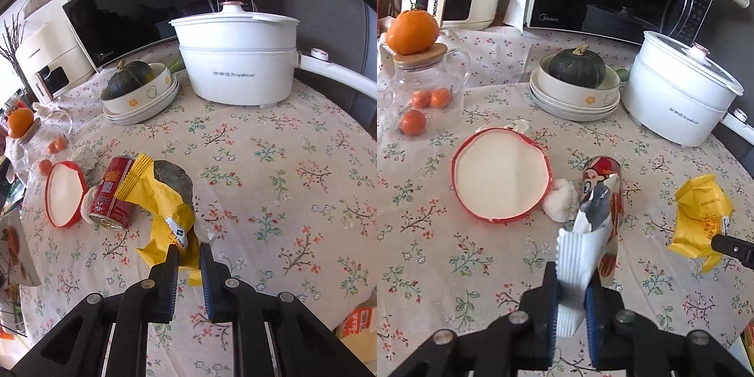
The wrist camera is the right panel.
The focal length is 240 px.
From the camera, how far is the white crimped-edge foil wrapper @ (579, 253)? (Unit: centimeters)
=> 9.9 cm
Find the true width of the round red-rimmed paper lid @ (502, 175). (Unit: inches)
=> 4.5 in
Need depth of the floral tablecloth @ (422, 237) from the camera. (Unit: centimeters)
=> 23.2 cm
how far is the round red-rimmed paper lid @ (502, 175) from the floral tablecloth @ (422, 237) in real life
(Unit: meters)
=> 0.117 m
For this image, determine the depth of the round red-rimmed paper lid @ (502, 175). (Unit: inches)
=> 10.9 in
